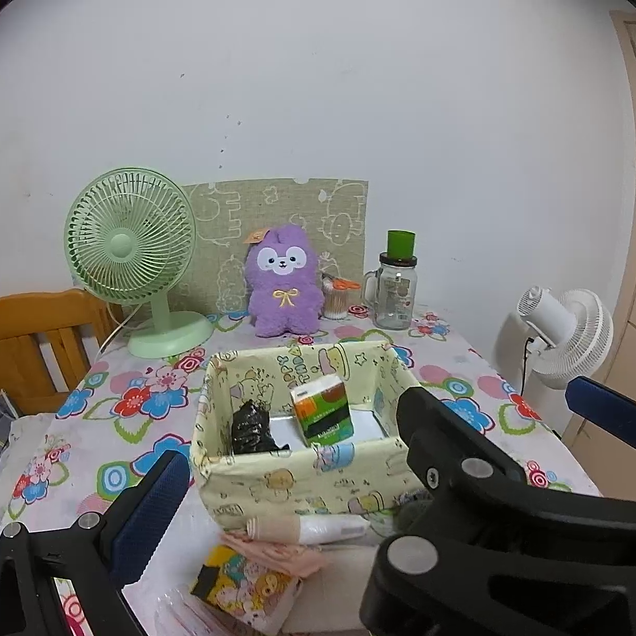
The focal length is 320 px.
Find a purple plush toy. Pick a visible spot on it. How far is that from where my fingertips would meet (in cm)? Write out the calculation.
Where the fingertips would meet: pixel (319, 445), depth ≈ 13.1 cm
Purple plush toy: pixel (280, 270), depth ≈ 56.3 cm
Forward = object depth - fingertip depth = 56.3 - 13.1 = 43.2 cm
Right of the fingertips ≈ -7.2 cm
Down from the fingertips ≈ -20.2 cm
Distance = √(forward² + right² + down²) = √(43.2² + (-7.2)² + (-20.2)²) = 48.2 cm
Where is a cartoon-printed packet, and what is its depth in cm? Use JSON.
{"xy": [257, 595], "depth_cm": 17.5}
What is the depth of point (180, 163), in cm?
51.0
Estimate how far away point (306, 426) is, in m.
0.312
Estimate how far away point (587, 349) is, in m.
0.568
